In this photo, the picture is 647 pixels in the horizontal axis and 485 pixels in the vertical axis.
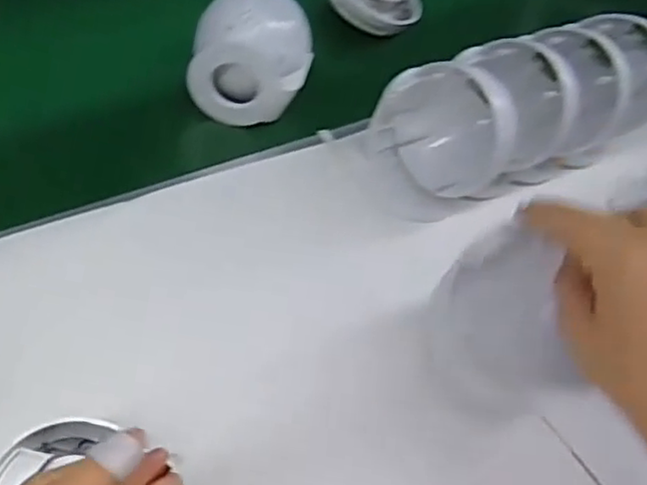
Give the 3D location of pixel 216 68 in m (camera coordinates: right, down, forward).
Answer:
(-0.099, -0.159, 0.593)

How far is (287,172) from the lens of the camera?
0.639m

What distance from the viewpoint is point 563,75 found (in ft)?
1.879

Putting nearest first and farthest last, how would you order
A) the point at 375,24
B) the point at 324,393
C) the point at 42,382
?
the point at 42,382 → the point at 324,393 → the point at 375,24

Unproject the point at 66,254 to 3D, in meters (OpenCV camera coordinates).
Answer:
(-0.234, 0.011, 0.569)

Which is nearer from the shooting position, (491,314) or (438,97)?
(491,314)

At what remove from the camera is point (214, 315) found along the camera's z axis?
0.625 metres

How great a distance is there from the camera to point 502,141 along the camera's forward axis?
546mm

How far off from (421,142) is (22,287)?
37.9 cm

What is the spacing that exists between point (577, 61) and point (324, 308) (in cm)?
29.9

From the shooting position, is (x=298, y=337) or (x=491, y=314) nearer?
(x=491, y=314)

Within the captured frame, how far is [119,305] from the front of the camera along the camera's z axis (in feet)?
1.959

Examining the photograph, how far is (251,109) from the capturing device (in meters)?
0.608

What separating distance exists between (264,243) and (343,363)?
132 mm

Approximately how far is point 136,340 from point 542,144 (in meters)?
0.389

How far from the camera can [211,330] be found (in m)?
0.623

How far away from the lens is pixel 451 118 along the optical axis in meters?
0.618

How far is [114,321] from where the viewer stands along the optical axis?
0.594m

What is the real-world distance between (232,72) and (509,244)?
285 millimetres

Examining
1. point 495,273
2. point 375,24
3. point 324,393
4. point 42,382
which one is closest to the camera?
point 495,273

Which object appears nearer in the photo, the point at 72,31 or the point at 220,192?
the point at 220,192

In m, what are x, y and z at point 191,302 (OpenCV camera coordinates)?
(-0.128, 0.057, 0.621)

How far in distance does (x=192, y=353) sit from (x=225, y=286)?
0.235 feet
